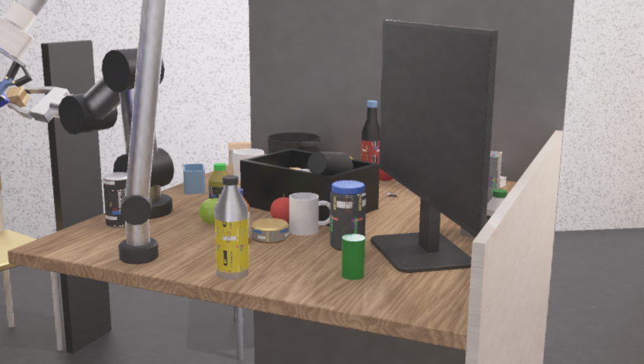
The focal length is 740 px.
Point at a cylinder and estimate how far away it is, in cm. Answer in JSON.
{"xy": [353, 256], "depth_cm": 142.7}
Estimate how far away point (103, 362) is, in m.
3.08
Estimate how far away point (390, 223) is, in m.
1.80
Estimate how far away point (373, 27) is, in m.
2.30
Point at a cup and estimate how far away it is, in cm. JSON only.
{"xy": [329, 163], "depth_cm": 183.4}
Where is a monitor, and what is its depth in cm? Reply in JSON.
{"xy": [437, 135], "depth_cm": 145.8}
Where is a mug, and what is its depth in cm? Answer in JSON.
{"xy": [305, 214], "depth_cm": 169.2}
